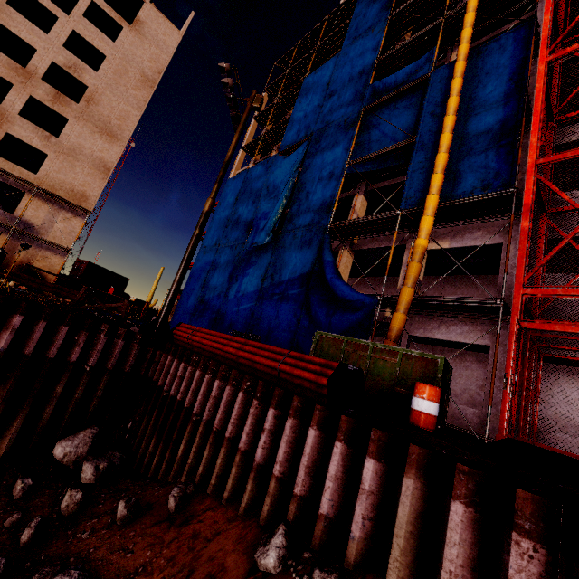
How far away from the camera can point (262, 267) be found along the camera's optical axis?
1850 cm

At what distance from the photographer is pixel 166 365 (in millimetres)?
8758

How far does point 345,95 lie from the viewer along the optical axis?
63.7 feet

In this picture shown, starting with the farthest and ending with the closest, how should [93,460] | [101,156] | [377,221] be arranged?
[101,156] > [377,221] > [93,460]

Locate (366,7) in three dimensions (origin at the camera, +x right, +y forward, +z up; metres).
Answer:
(5.90, 22.08, 21.49)

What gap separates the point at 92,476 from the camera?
23.0ft

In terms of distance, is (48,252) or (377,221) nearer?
(377,221)

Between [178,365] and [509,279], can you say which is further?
[509,279]

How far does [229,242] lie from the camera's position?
2344cm

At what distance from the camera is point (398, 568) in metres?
3.04

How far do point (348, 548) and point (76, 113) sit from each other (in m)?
37.3

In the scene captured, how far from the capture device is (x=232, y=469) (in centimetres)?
522

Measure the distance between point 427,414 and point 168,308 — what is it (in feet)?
28.9

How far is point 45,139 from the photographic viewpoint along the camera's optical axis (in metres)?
25.9

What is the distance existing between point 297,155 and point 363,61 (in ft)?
23.9

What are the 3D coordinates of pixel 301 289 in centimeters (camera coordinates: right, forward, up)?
(64, 1510, 2)

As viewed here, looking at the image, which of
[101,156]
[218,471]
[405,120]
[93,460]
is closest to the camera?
[218,471]

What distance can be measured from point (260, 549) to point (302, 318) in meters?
10.5

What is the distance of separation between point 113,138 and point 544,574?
3790 cm

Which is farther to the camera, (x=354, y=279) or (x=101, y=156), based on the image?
(x=101, y=156)

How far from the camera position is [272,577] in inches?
141

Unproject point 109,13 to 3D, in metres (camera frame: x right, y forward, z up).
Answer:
(-17.99, 29.00, 27.69)

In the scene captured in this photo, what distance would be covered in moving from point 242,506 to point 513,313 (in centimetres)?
757
